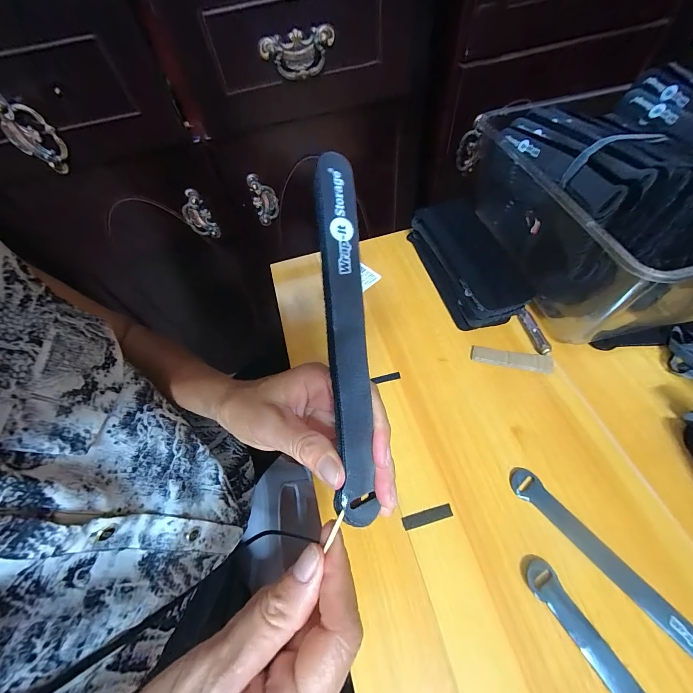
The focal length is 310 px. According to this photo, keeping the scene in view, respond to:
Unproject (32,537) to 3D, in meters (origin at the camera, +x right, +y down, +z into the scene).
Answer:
(-0.173, 0.105, 0.168)

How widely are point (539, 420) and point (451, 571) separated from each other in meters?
0.17

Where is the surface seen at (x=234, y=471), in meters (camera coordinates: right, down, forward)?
(-0.128, 0.143, 0.350)

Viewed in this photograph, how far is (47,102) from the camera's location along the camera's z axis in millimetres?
355

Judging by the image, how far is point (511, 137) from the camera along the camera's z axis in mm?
376

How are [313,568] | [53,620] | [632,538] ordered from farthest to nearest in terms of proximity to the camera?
[632,538] > [53,620] > [313,568]

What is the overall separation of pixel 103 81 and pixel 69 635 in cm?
52.9

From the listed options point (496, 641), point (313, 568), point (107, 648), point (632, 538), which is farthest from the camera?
point (632, 538)

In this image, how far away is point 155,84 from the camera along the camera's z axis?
379 mm

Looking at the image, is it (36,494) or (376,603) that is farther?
(376,603)

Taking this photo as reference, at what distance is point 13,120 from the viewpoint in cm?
35.8

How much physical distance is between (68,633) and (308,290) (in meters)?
0.57

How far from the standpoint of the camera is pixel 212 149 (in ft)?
1.49

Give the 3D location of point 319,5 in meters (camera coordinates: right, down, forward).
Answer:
(-0.032, -0.398, 0.356)

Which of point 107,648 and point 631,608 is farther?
point 631,608

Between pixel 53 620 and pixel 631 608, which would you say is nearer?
pixel 53 620

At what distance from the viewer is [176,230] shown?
1.904 feet

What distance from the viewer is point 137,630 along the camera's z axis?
223 mm

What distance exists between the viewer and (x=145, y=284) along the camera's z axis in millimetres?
652

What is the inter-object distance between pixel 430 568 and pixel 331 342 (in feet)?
0.77

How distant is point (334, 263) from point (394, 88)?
1.439ft

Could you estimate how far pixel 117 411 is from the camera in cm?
22.0

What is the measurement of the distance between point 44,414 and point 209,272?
0.53 m
